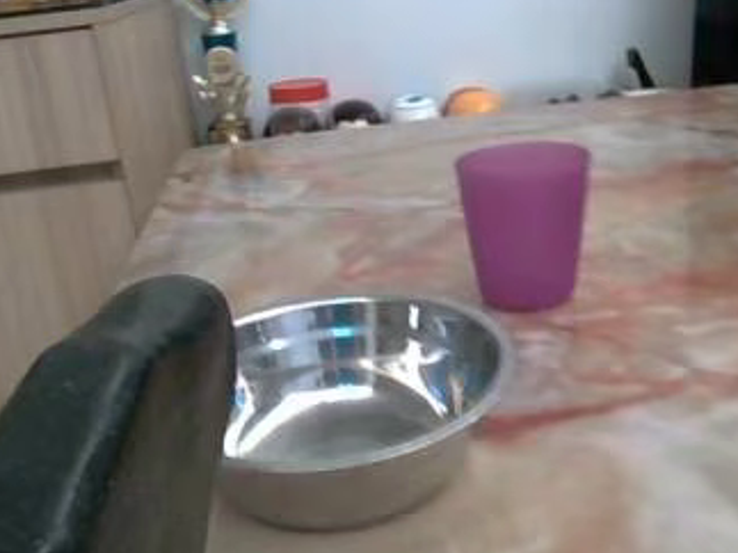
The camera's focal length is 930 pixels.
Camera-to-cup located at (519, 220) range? 478 millimeters
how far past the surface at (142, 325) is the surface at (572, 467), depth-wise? 280 millimeters
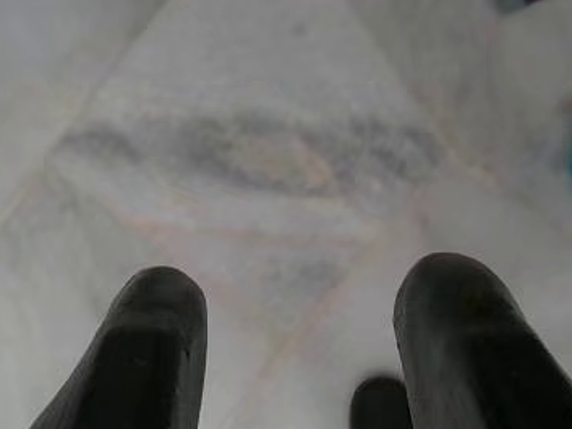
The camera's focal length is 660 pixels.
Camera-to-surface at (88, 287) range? 657 millimeters
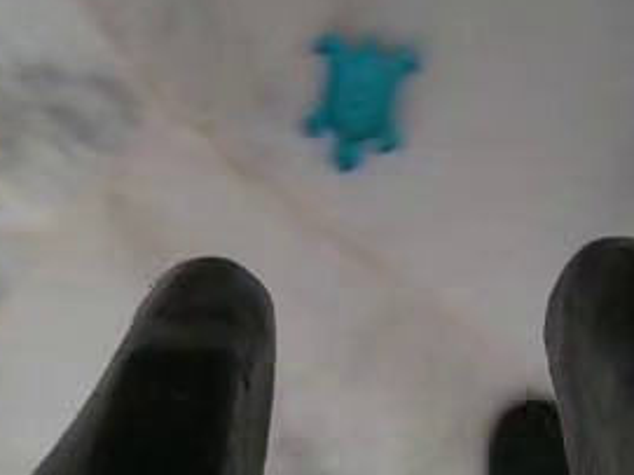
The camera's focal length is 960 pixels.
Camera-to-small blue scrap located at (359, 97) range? 619 millimeters
